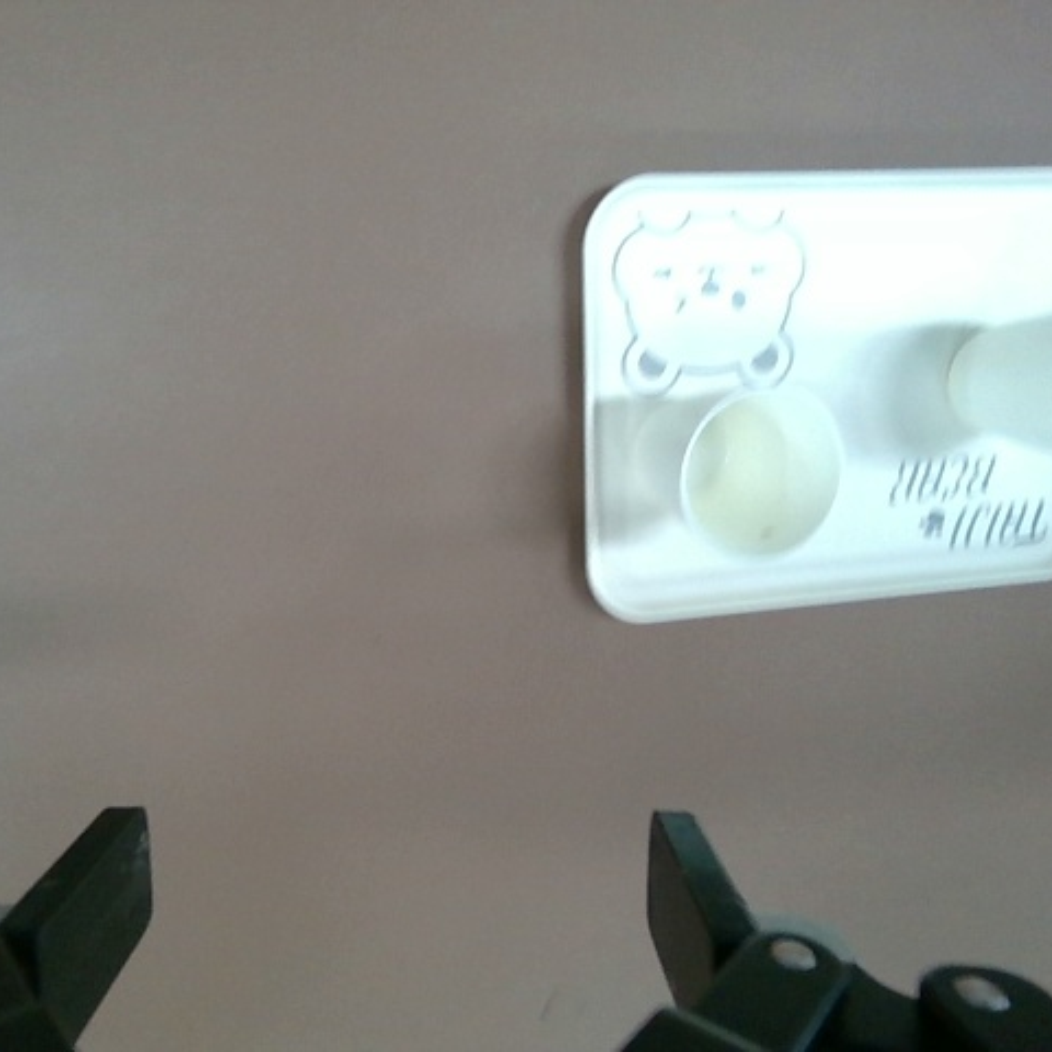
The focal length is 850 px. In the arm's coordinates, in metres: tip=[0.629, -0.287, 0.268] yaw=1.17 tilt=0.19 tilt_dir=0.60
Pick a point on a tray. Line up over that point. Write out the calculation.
Tray: at (842, 286)
Where the gripper would land: (343, 560)
Gap right in the image ≈ 0.263 m
Gap up in the image ≈ 0.133 m
Image right, in the arm's axes = (cos(yaw), sin(yaw)) = (cos(1.17), sin(1.17)) = (0.390, 0.921)
Image up, in the arm's axes = (-sin(yaw), cos(yaw)) = (-0.921, 0.390)
Move = gap right × image right + gap up × image up = 0.263 × (0.390, 0.921) + 0.133 × (-0.921, 0.390) = (-0.020, 0.294) m
Target = tip + move = (0.629, -0.287) + (-0.020, 0.294) = (0.609, 0.007) m
Length of the move = √((-0.020)² + 0.294²) = 0.295 m
Lined up already (within 0.02 m)? 0.295 ≥ 0.02, so no
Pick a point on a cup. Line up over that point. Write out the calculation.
Cup: at (748, 472)
Where the gripper would land: (343, 560)
Gap right in the image ≈ 0.207 m
Gap up in the image ≈ 0.039 m
Image right, in the arm's axes = (cos(yaw), sin(yaw)) = (cos(1.17), sin(1.17)) = (0.390, 0.921)
Image up, in the arm's axes = (-sin(yaw), cos(yaw)) = (-0.921, 0.390)
Move = gap right × image right + gap up × image up = 0.207 × (0.390, 0.921) + 0.039 × (-0.921, 0.390) = (0.045, 0.206) m
Target = tip + move = (0.629, -0.287) + (0.045, 0.206) = (0.674, -0.081) m
Length of the move = √(0.045² + 0.206²) = 0.211 m
Lined up already (within 0.02 m)? 0.211 ≥ 0.02, so no
